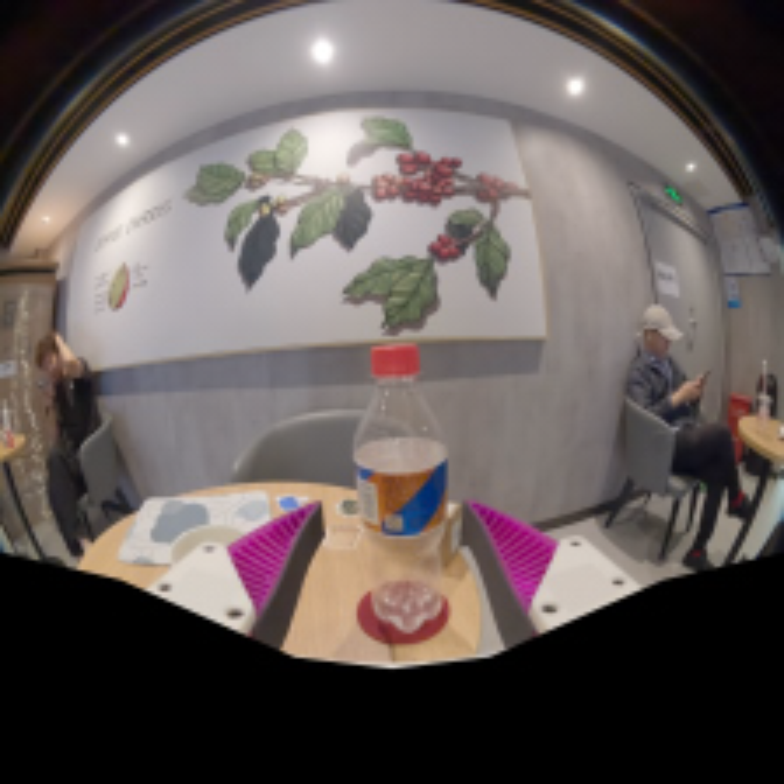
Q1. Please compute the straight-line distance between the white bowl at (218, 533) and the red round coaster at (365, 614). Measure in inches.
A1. 6.5 inches

